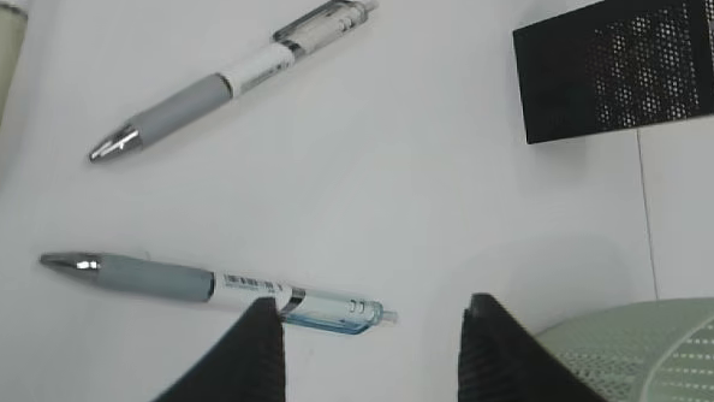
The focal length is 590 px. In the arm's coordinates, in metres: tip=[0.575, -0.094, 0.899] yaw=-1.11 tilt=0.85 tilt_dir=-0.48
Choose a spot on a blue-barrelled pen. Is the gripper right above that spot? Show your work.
Blue-barrelled pen: pixel (212, 282)
Going straight down, the gripper lands at: (144, 272)
Offset right in the image ≈ 0.024 m
Offset up in the image ≈ -0.005 m
Image right, in the arm's axes = (cos(yaw), sin(yaw)) = (cos(-1.11), sin(-1.11)) = (0.445, -0.896)
Image up, in the arm's axes = (-sin(yaw), cos(yaw)) = (0.896, 0.445)
Move = offset right · image right + offset up · image up = 0.024 · (0.445, -0.896) + (-0.005) · (0.896, 0.445) = (0.006, -0.024) m
Goal = tip + move = (0.575, -0.094) + (0.006, -0.024) = (0.581, -0.118) m
Length of the move = √(0.006² + (-0.024)²) = 0.025 m
Lined up (within 0.02 m)? 0.025 ≥ 0.02, so no
